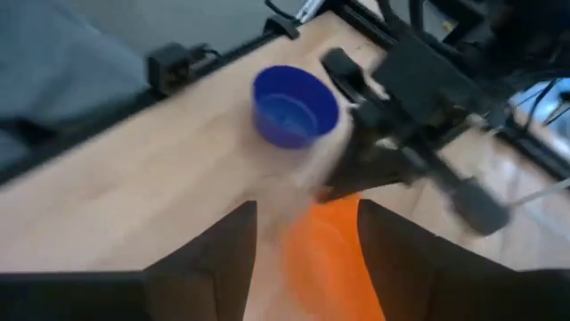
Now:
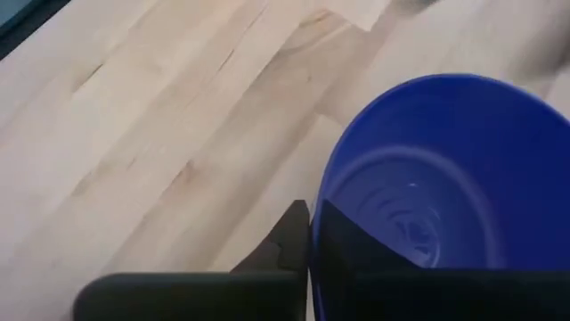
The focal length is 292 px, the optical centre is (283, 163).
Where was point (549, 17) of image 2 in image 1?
[402, 196]
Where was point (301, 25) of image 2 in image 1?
[260, 178]
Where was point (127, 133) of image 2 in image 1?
[128, 237]
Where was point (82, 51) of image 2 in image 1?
[105, 170]
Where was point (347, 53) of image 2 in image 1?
[286, 201]
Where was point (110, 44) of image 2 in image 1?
[127, 169]
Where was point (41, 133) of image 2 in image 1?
[60, 228]
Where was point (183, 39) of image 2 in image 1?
[180, 174]
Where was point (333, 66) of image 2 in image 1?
[276, 208]
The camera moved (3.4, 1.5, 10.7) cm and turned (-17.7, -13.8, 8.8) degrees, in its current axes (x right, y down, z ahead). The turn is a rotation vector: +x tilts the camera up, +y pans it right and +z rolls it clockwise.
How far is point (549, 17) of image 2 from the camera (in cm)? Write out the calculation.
Same point in image 1: (402, 196)
Lens distortion: small
Without the rotation = (402, 196) rotated by (17.7, 13.8, -8.8) degrees = (497, 75)
Parallax in y = 75 − 17 = 58 px
Pixels from centre = 75 − 163 = -88 px
Depth = (focal length × move down − pixels from centre × move ahead) ÷ parallax = (292 × 1.5 − (-88) × 10.7) ÷ 58 = (438 − (-941.6)) ÷ 58 = 1379.6 ÷ 58 = 23.8 cm
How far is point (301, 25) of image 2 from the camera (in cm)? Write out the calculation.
Same point in image 1: (260, 178)
Lens distortion: small
Without the rotation = (260, 178) rotated by (17.7, 13.8, -8.8) degrees = (327, 84)
Parallax in y = 84 − 25 = 59 px
Pixels from centre = 84 − 163 = -79 px
Depth = (focal length × move down − pixels from centre × move ahead) ÷ parallax = (292 × 1.5 − (-79) × 10.7) ÷ 59 = (438 − (-845.3)) ÷ 59 = 1283.3 ÷ 59 = 21.8 cm
